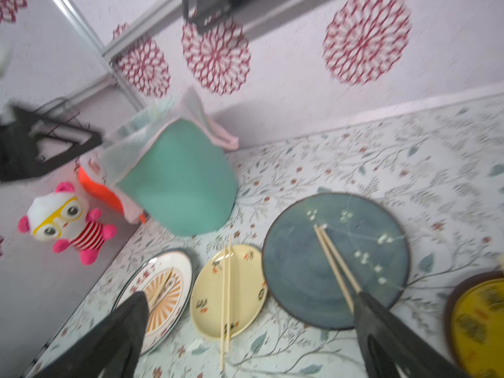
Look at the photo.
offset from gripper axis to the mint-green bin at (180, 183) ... 5 inches to the left; 4 inches down
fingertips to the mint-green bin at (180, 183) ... 14 inches
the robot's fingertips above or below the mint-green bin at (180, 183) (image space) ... below
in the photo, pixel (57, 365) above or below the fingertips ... below
